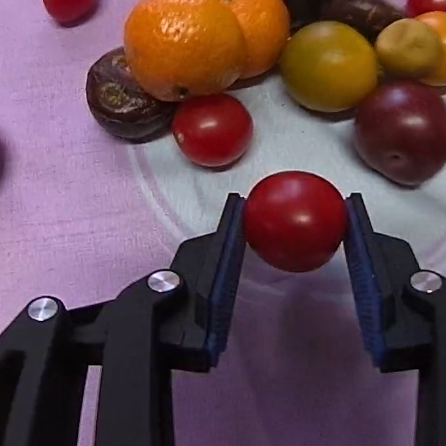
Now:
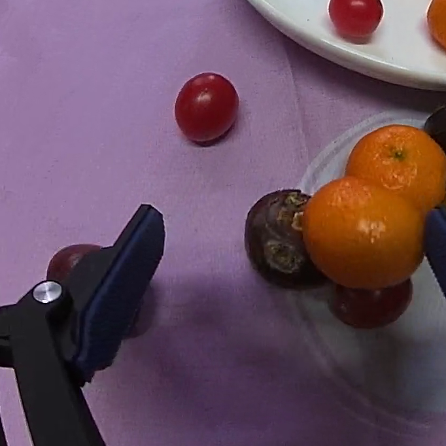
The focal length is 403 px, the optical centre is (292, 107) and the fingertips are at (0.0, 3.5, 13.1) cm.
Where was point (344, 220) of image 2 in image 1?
[148, 24]
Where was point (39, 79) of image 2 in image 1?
out of view
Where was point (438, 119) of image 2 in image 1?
out of view
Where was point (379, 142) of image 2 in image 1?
out of view
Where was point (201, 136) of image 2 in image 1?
[65, 16]
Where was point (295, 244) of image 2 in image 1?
[125, 83]
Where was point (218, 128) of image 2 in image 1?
[79, 8]
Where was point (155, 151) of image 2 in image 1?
[27, 36]
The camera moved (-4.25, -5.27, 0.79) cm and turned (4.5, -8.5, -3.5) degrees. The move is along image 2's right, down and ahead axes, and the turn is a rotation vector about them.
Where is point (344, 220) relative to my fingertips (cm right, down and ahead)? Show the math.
In image 1: (148, 24)
Lens distortion: noticeable, but triangulation still works here
Without the rotation = (148, 24) rotated by (-4.5, 8.5, 3.5) degrees = (218, 53)
Shift in y = 53 - 220 = -167 px
Pixels from centre = 53 - 107 = -54 px
Depth = (focal length * move down - pixels from centre * move ahead) / shift = (403 * (-5.27) - (-54) * 0.79) / (-167) = (-2123.81 - (-42.66)) / (-167) = -2081.15 / (-167) = 12.5 cm
Right of the camera = (x - centre x) * depth / focal length = (344 - 292) * 12.5 / 403 = 1.6 cm
Down from the camera = (y - centre y) * depth / focal length = (220 - 107) * 12.5 / 403 = 3.5 cm
From the fingertips = (right, down, depth) - fingertips = (1.6, 3.5, 12.5) - (0.0, 3.5, 13.1) = (1.6, 0.0, -0.6) cm
Would closing now pinch that exact spot? yes
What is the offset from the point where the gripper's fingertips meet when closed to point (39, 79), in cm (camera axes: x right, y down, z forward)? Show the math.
In image 1: out of view, so can't triangulate
Estimated depth ~ 21.0 cm
Right of the camera ~ -15.4 cm
Down from the camera ~ -1.7 cm
From the fingertips = (right, down, depth) - fingertips = (-15.4, -1.7, 21.0) - (0.0, 3.5, 13.1) = (-15.4, -5.2, 7.9) cm
Would closing now pinch that exact spot? no
